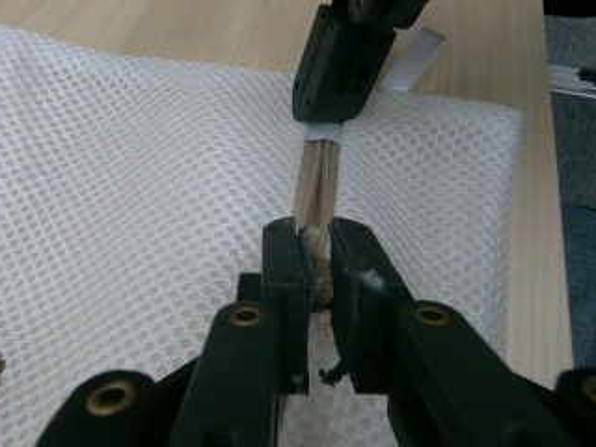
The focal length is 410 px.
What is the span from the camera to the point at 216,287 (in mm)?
128

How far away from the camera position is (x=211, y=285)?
12.9cm

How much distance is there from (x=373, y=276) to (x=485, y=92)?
5.56 inches

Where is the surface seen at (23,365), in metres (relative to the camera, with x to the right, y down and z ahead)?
(-0.083, 0.043, 0.117)

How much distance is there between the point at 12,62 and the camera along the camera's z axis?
16.4 cm

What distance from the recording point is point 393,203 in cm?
14.2

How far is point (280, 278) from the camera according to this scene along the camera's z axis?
7.4cm

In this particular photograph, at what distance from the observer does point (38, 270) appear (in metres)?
0.13

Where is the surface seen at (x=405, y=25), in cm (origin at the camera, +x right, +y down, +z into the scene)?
(3.2, -6.0, 12.4)

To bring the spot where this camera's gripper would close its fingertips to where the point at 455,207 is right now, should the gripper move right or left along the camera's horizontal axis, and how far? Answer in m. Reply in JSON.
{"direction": "right", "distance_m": 0.049}

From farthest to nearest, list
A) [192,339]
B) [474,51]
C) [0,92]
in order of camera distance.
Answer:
[474,51] > [0,92] > [192,339]

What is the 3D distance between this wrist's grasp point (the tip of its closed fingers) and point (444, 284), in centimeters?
4.5

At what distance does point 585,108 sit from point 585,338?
3.840 ft

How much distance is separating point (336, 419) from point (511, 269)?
85 millimetres

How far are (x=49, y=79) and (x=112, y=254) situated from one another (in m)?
0.09

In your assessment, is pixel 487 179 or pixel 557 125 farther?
pixel 557 125

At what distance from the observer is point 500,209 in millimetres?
141

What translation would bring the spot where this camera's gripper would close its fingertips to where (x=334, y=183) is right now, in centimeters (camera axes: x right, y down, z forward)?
(0.8, -2.2, 3.2)

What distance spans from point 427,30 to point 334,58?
0.05 metres

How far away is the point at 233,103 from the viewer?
0.16 metres

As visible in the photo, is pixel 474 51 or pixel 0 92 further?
pixel 474 51

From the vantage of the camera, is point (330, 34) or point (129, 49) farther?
point (129, 49)

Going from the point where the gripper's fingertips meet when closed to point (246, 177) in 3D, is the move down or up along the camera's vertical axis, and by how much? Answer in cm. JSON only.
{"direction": "up", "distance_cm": 2.4}

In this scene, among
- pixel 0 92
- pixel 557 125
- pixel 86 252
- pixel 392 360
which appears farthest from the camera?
pixel 557 125

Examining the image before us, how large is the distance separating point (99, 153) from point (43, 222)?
33mm

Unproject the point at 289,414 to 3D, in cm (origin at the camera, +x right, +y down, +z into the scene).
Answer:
(-0.2, 4.5, 9.5)

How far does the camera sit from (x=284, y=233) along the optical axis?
94 mm
